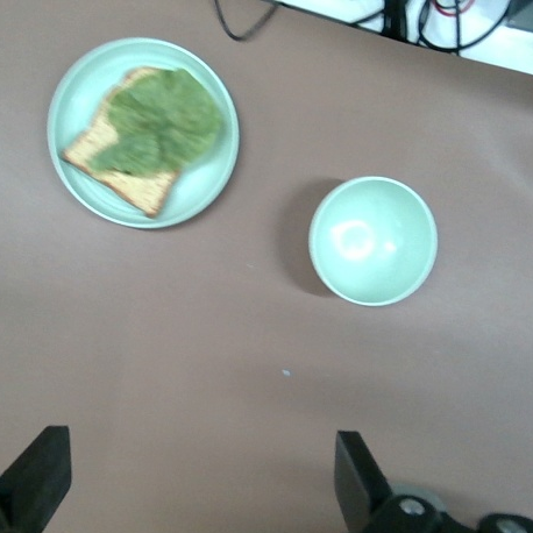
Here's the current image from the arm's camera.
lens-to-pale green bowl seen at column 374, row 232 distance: 51 cm
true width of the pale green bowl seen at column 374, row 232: 13 cm
